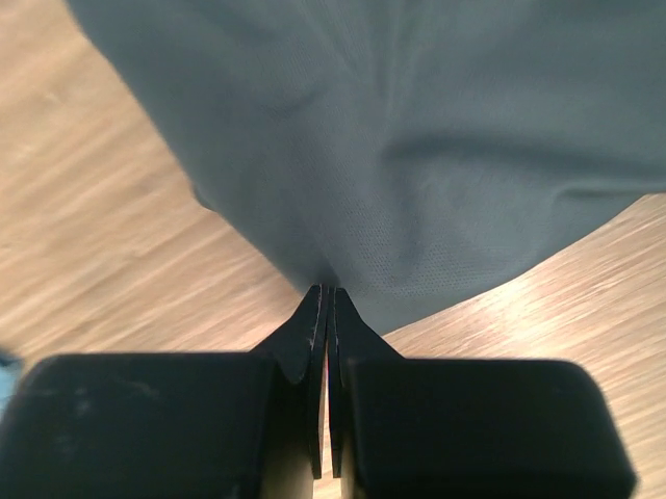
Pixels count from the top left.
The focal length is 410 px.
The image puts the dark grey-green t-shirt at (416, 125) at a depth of 16.3 cm.
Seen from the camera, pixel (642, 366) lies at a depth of 19.2 cm.
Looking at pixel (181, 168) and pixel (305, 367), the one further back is pixel (181, 168).
